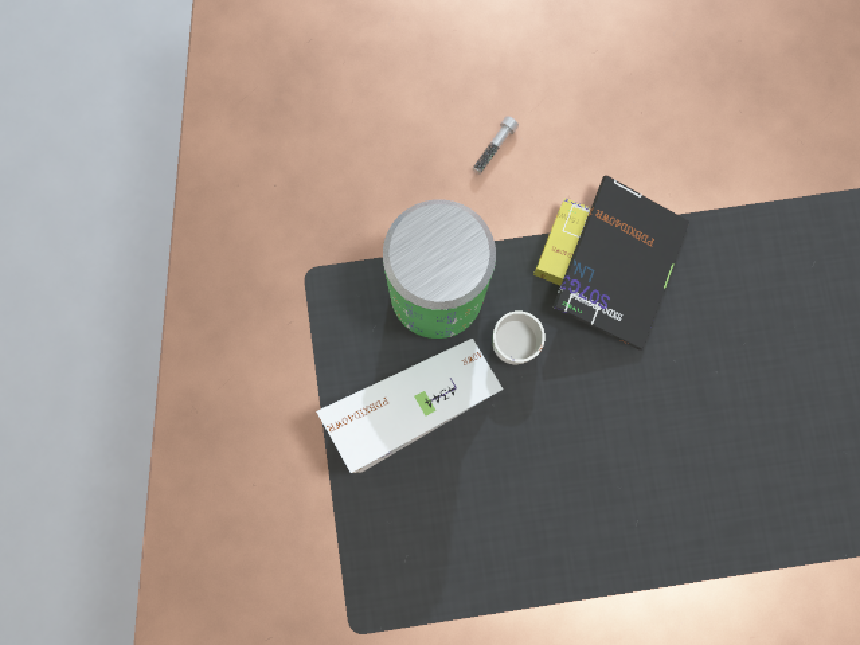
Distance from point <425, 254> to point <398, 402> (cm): 11
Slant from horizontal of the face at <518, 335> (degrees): 0
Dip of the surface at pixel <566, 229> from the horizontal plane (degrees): 0
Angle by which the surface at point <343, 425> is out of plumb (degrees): 52
